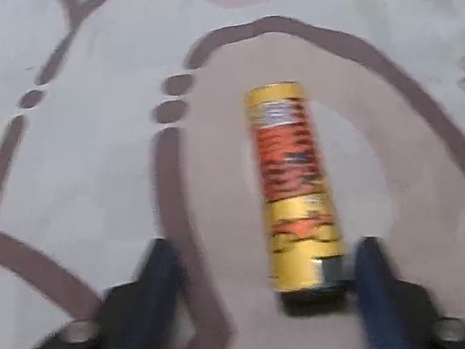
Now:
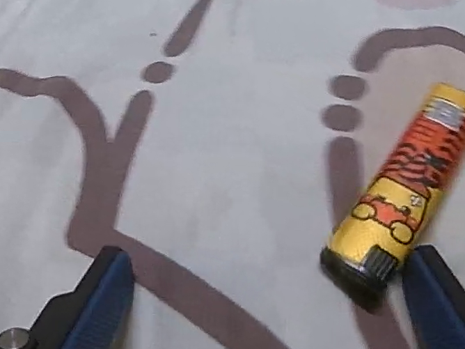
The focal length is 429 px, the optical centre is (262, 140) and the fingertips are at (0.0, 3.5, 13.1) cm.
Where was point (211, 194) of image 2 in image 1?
[62, 190]
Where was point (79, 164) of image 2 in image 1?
out of view
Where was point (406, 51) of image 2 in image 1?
[235, 44]
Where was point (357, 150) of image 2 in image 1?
[181, 137]
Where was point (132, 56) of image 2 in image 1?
[13, 89]
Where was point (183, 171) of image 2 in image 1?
[43, 175]
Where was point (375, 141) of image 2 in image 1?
[198, 126]
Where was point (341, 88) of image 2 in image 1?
[172, 86]
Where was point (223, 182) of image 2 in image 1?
[71, 180]
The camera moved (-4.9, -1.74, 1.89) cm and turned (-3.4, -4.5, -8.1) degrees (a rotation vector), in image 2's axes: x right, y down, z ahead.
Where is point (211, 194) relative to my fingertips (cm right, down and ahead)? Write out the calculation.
In image 1: (62, 190)
Lens distortion: too large to triangulate
Estimated depth ≈ 13.7 cm
Right of the camera = (x − centre x) × depth / focal length = (211 − 262) × 13.7 / 429 = -1.6 cm
Down from the camera = (y − centre y) × depth / focal length = (194 − 140) × 13.7 / 429 = 1.7 cm
Offset = (right, down, depth) − fingertips = (-1.6, 1.7, 13.7) − (0.0, 3.5, 13.1) = (-1.6, -1.8, 0.6) cm
Is that point where the fingertips would close? maybe
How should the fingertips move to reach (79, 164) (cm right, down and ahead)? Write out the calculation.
In image 1: out of view, so can't triangulate
Estimated depth ≈ 14.7 cm
Right of the camera ≈ -6.7 cm
Down from the camera ≈ 0.9 cm
Offset = (right, down, depth) − fingertips = (-6.7, 0.9, 14.7) − (0.0, 3.5, 13.1) = (-6.7, -2.6, 1.6) cm
Is that point where the fingertips would close? no
